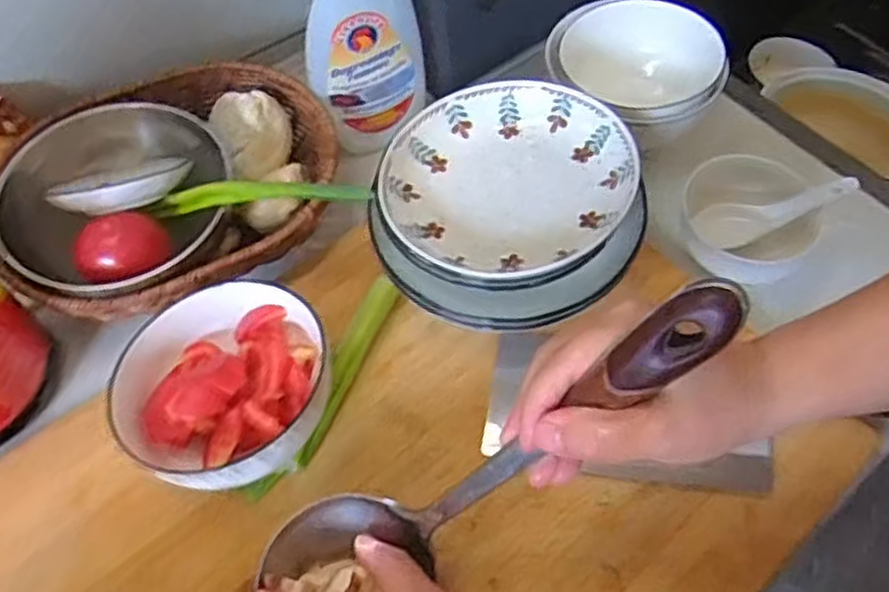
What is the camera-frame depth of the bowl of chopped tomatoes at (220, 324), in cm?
46.8
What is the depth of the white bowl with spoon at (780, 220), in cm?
57.5
